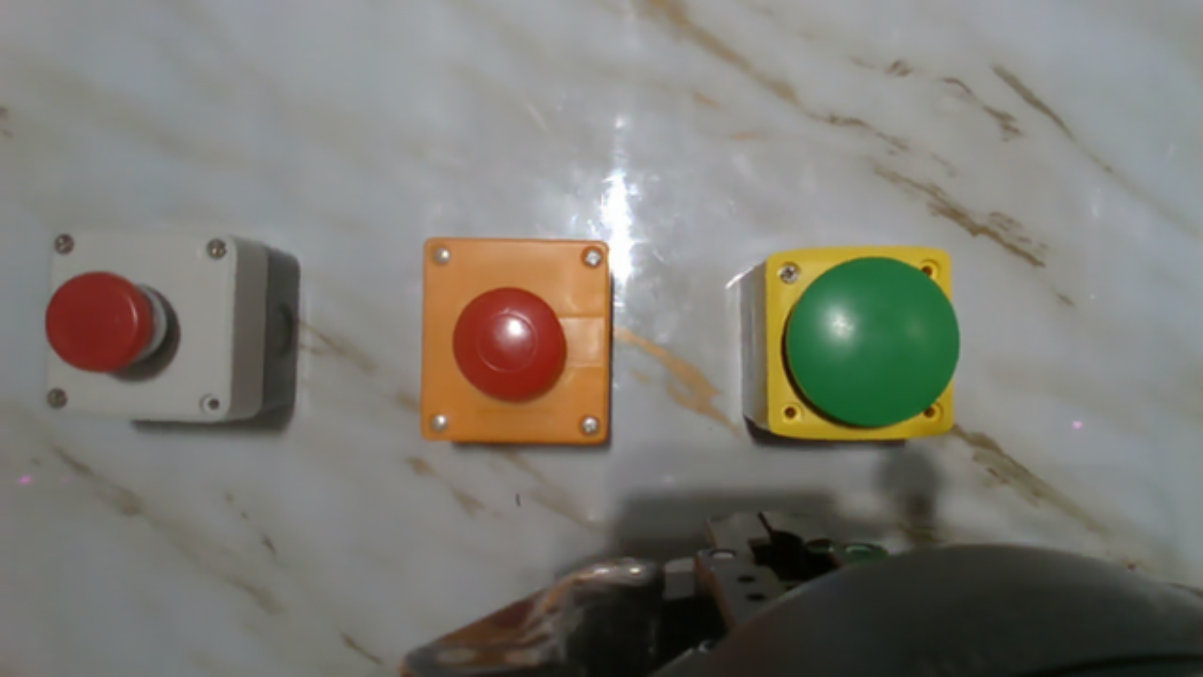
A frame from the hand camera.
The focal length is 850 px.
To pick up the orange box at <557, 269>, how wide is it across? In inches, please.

2.8 inches or so.

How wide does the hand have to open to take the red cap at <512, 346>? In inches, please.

Somewhere near 1.6 inches.

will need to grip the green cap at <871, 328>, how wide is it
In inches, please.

Looks like 2.4 inches.

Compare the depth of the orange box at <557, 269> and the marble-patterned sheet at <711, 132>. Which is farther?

That's the marble-patterned sheet.

